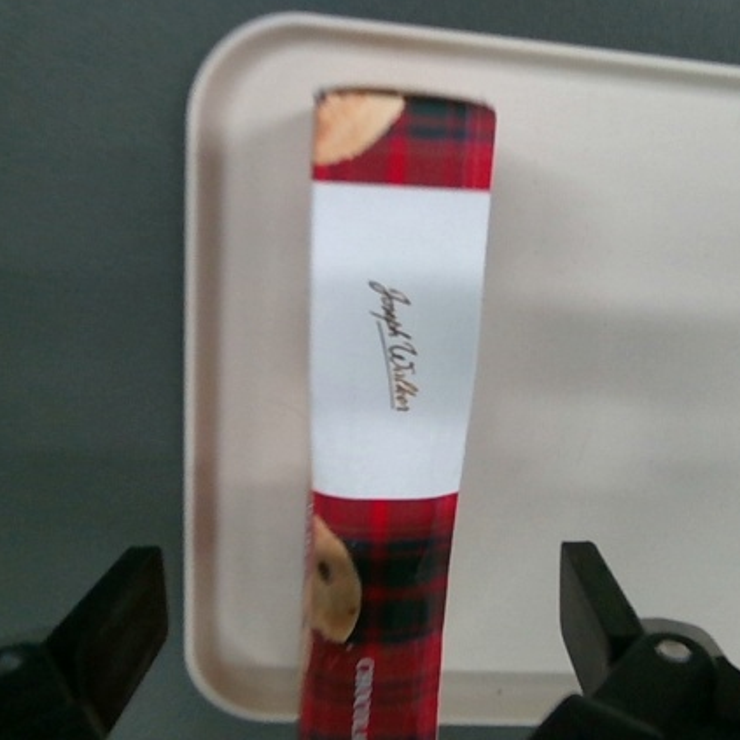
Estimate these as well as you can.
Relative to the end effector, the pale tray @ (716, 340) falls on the right.
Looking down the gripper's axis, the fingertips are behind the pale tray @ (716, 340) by 91mm.
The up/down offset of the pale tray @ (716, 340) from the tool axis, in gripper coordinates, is 34mm up.
